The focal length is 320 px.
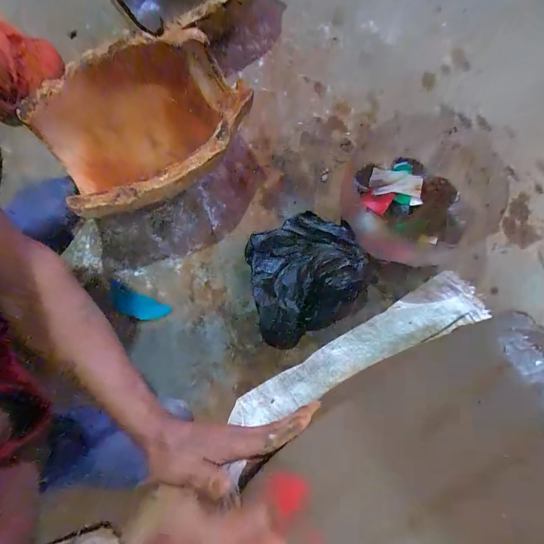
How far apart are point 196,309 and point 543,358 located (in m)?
0.48

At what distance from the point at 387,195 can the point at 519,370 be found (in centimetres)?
34.7

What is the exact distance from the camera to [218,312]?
550 mm

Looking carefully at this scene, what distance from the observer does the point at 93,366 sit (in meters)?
0.35

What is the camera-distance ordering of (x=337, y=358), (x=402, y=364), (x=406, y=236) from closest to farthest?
(x=402, y=364) → (x=337, y=358) → (x=406, y=236)

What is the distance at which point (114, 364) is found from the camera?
356 millimetres

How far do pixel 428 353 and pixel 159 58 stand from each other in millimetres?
639

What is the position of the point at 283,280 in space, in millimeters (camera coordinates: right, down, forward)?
(20, 14, 535)

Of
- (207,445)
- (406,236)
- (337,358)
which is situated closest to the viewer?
(207,445)

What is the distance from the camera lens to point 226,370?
1.730 feet

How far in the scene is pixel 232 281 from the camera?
55.3cm

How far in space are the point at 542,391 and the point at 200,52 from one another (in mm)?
659

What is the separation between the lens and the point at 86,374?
1.120ft

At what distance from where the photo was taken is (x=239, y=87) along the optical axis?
1.564ft

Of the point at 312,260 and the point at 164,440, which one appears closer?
the point at 164,440

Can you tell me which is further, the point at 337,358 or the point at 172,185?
the point at 172,185

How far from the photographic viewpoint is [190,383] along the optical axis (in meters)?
0.52

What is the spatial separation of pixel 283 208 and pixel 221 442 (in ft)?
1.40

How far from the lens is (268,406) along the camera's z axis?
50.4 cm

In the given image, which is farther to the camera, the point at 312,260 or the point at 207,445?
the point at 312,260

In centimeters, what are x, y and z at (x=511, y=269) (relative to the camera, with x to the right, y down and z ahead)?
(45.3, -0.5, 59.9)

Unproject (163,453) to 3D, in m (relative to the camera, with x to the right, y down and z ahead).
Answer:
(-0.107, 0.178, 0.311)

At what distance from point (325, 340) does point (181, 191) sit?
0.38 metres
